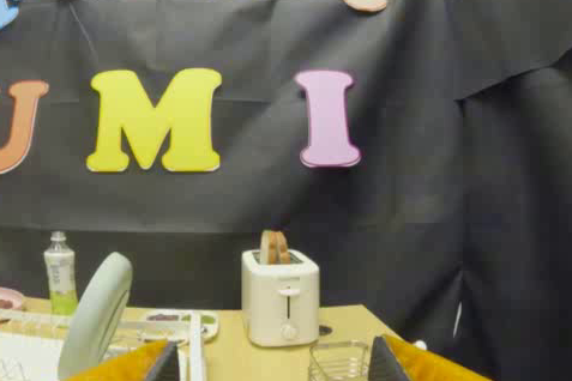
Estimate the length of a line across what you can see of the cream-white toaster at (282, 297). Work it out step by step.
Actual size ≈ 12.9 cm
Opposite edges: (241, 297), (318, 297)
Size in the image = 318 - 241 = 77 px
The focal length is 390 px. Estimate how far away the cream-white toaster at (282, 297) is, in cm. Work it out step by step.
Distance from the camera = focal length × actual size / size in the image = 390 × 12.9 / 77 = 65.3 cm
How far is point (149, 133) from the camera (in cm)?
93.4
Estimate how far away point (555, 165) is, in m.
0.686
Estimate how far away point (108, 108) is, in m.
0.915
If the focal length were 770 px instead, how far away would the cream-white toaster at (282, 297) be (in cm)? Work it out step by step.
Distance from the camera = focal length × actual size / size in the image = 770 × 12.9 / 77 = 129.0 cm
